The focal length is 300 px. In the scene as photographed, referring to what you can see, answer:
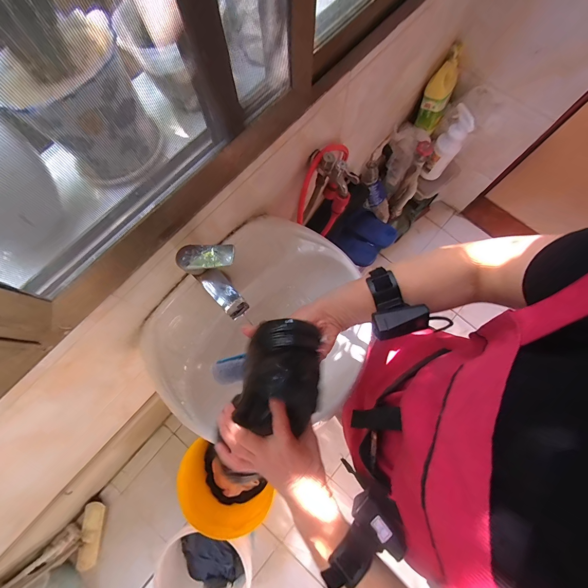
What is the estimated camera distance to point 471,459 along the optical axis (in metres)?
0.250

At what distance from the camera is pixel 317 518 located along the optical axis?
1.177 feet

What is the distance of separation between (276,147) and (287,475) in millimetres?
514

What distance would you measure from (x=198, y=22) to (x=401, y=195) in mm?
990

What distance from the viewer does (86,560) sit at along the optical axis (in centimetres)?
110.8

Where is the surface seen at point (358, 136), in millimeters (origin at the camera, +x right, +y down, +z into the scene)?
(236, -575, 1103)

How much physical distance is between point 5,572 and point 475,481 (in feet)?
4.742

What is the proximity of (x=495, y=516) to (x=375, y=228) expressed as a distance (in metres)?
0.870

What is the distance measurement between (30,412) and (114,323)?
0.650ft

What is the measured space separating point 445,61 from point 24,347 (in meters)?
1.283

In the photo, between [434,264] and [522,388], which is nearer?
[522,388]

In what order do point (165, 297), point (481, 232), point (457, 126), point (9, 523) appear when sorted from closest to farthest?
point (165, 297)
point (9, 523)
point (457, 126)
point (481, 232)

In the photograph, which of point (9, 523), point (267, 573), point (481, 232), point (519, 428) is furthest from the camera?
point (481, 232)

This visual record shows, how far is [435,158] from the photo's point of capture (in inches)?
42.82

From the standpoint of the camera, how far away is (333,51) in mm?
605

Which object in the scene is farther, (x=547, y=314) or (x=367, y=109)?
(x=367, y=109)

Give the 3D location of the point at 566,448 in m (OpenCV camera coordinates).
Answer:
(0.185, 0.105, 0.205)

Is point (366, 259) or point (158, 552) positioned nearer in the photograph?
point (366, 259)

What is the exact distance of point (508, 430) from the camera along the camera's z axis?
0.244 metres

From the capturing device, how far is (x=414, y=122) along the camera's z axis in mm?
1060

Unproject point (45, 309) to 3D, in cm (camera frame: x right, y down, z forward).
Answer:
(-31.7, 2.0, 38.4)

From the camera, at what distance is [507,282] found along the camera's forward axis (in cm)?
33.4

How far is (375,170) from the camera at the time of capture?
3.504 ft
